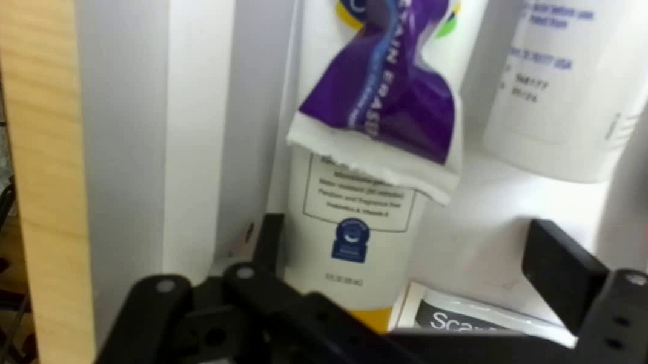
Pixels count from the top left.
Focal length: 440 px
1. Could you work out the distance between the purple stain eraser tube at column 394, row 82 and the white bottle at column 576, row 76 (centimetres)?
~4.5 cm
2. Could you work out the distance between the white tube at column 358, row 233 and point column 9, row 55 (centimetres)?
~10.5 cm
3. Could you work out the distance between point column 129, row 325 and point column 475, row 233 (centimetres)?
~12.1 cm
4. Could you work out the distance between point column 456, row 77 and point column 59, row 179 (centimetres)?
~10.9 cm
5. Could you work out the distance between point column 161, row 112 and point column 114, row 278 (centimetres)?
~4.4 cm
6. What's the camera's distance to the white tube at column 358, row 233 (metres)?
Approximately 0.150 m.
